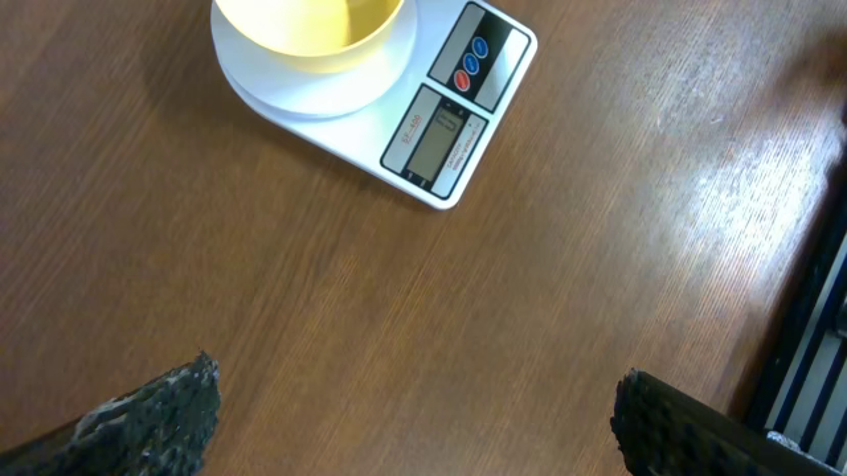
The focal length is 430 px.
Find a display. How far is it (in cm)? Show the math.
Position in the image: (445, 126)
Opposite edges: (419, 175), (452, 113)
Span in the image = √((452 − 419)² + (175 − 113)²) = 70 px
Actual span ≈ 5.1 cm
Distance = focal length × actual span ÷ span in the image = 430 × 5.1 ÷ 70 = 31.3 cm
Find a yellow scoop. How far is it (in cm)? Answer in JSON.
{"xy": [324, 33], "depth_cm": 29.0}
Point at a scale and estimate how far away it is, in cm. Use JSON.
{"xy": [404, 113], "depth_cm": 30.5}
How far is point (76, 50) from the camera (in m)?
0.329
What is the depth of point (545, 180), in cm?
32.5
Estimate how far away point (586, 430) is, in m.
0.307
